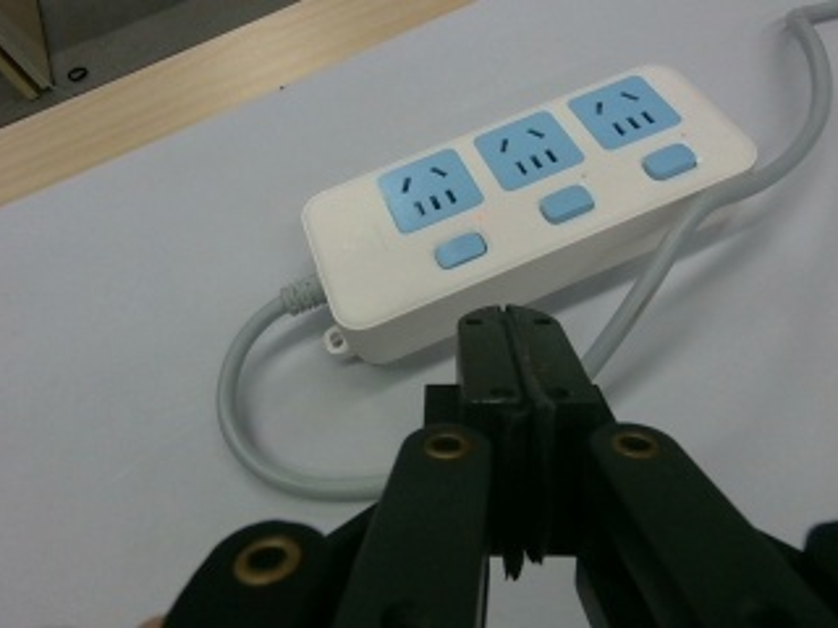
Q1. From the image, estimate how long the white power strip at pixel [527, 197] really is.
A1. 16.5 cm.

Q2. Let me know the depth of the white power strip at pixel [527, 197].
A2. 20.9 cm.

